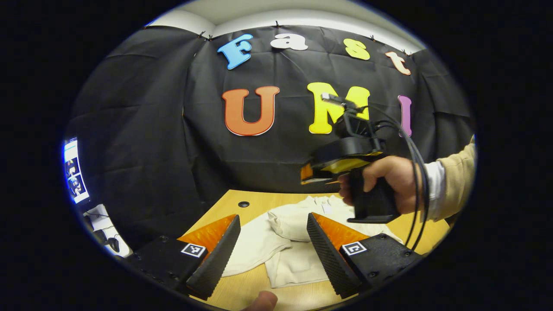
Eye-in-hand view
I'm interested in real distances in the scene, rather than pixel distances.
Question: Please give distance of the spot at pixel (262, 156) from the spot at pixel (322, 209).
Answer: 0.383 m

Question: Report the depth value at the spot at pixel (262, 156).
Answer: 0.653 m

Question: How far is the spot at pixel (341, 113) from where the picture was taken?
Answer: 0.552 m

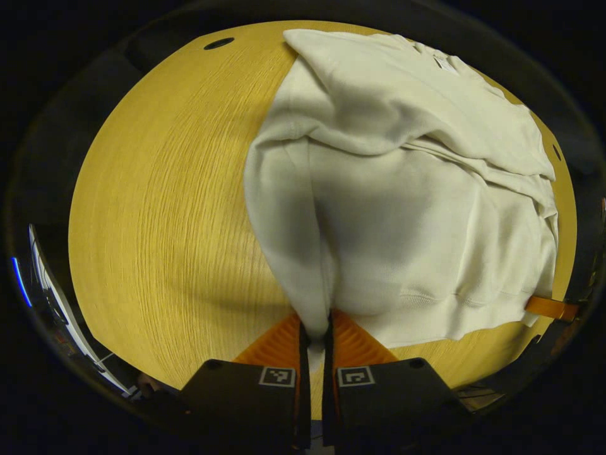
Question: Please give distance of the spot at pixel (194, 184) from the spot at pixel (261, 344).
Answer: 0.149 m

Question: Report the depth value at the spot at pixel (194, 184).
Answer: 0.154 m

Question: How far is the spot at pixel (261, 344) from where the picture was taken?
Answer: 0.098 m

